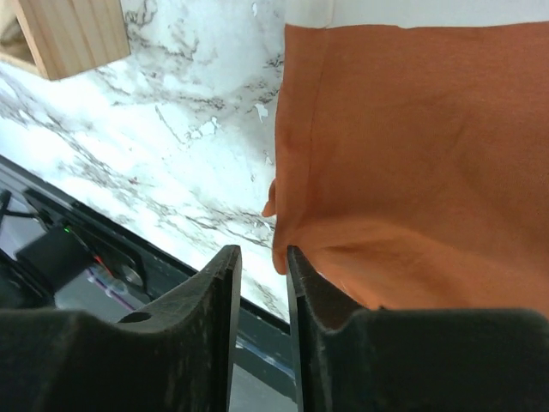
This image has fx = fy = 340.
[INFO] proximity winner the spot at x=335, y=122 vs the spot at x=132, y=138: The spot at x=335, y=122
[INFO] measured depth of the spot at x=30, y=188: 0.407 metres
[INFO] depth reading for the spot at x=522, y=232: 0.126 metres
[INFO] deeper of the spot at x=77, y=215 and the spot at x=177, y=100: The spot at x=77, y=215
